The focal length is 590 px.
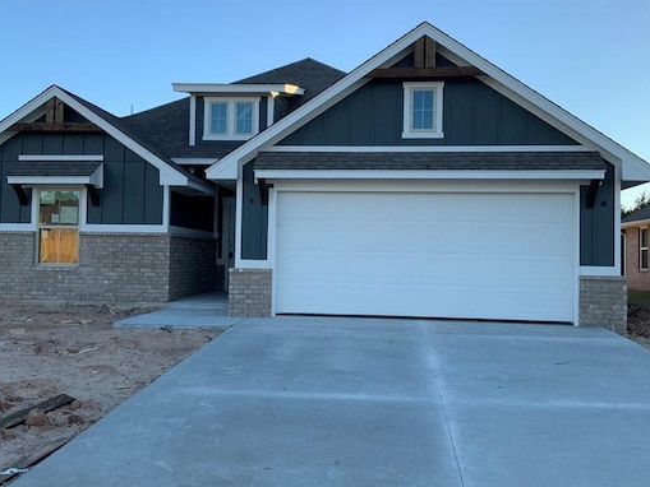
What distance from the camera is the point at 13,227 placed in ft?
46.2

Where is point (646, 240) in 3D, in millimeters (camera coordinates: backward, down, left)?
(-24987, -145, -13606)

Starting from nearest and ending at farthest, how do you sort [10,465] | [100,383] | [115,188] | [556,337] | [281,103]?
[10,465] → [100,383] → [556,337] → [115,188] → [281,103]

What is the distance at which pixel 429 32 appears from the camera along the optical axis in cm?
1129

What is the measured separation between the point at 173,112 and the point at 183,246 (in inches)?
213

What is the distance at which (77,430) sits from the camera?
5384 mm

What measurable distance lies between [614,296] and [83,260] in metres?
11.5

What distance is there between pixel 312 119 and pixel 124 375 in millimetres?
6402

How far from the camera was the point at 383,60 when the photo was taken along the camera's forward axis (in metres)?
11.4

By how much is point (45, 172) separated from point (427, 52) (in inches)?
352

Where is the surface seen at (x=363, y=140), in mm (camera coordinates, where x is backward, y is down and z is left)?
(-11650, -2039, -757)

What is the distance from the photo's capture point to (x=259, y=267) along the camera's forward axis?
11.7 metres

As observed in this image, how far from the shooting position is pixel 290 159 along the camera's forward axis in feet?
37.9

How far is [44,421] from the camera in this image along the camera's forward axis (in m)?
5.46

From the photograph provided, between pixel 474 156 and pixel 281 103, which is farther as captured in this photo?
pixel 281 103

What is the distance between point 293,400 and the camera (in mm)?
6040

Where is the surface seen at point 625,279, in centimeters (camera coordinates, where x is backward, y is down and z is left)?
(-1078, 66, -547)

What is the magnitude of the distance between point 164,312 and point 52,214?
4148 mm

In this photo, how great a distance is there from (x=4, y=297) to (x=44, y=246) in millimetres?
1510

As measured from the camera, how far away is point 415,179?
11.2m

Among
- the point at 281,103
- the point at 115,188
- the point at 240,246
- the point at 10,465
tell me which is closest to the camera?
the point at 10,465

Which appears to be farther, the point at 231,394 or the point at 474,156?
the point at 474,156

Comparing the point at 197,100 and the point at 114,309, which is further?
the point at 197,100
